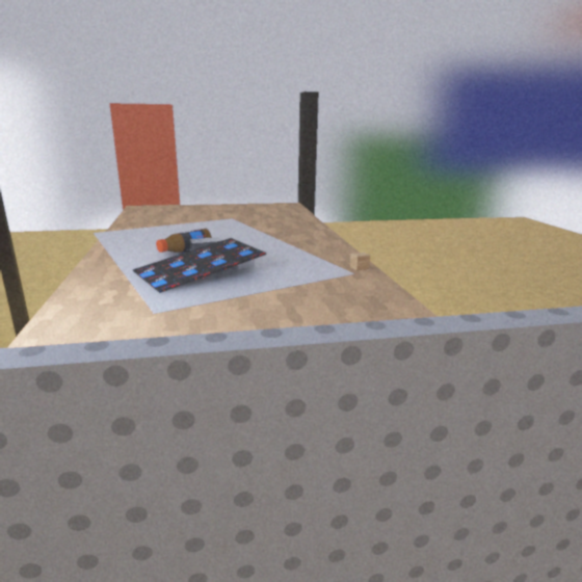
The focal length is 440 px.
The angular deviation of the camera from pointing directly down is 69 deg.
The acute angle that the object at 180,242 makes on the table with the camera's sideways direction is 44 deg.
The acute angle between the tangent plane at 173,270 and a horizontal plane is 9 deg.
